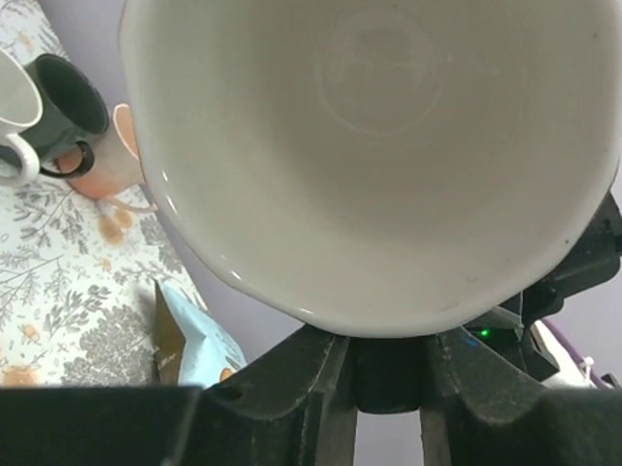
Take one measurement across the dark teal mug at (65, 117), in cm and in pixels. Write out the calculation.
True size ≈ 12.5 cm
Edges: (62, 177), (69, 62)
Apparent size = √((69 - 62)² + (177 - 62)²) = 115 px
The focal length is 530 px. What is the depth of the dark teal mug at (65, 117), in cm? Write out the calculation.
Distance from the camera = focal length · true size / apparent size = 530 · 12.5 / 115 = 57.6 cm
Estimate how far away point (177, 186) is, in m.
0.091
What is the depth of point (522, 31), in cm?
9.4
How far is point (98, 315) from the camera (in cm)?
55.7
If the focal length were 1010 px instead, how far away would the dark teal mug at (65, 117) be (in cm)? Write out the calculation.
Distance from the camera = focal length · true size / apparent size = 1010 · 12.5 / 115 = 109.8 cm
